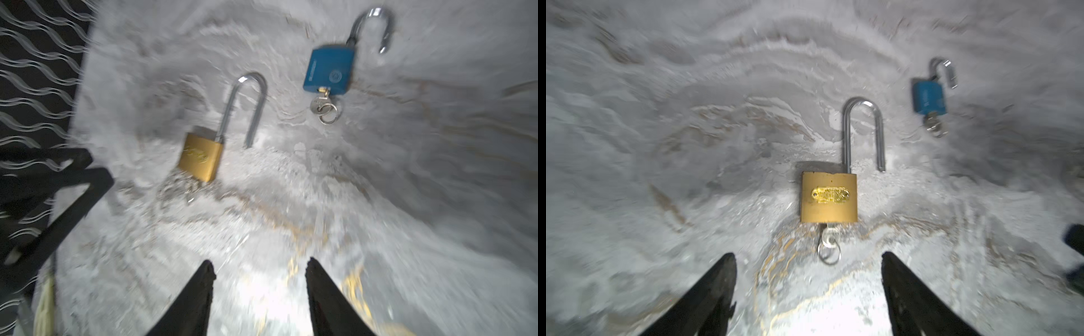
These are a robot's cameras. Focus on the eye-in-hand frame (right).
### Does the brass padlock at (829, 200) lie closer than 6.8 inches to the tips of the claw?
yes

